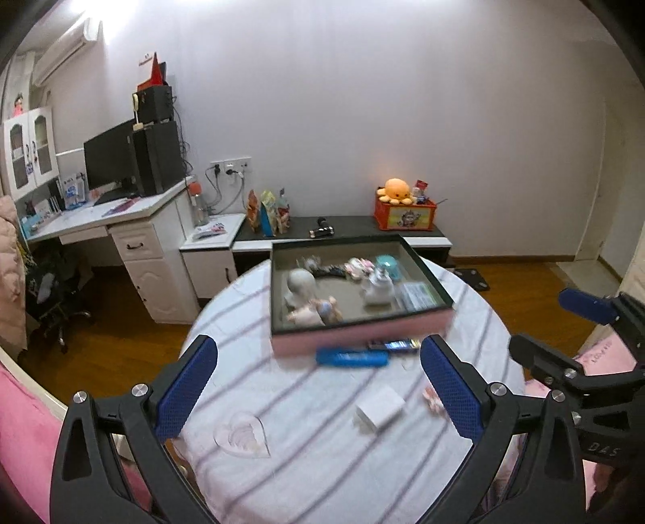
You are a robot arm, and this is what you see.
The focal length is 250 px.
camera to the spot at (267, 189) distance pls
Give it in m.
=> About 1.39m.
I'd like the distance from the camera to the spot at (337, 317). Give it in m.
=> About 0.39m.
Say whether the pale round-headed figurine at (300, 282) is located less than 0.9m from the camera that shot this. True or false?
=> True.
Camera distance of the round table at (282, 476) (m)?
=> About 0.19m.
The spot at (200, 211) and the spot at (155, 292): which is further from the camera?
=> The spot at (200, 211).
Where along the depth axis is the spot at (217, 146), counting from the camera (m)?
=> About 1.23m.
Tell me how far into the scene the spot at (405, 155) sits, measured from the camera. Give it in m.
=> About 1.30m.
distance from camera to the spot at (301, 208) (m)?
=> About 1.47m.
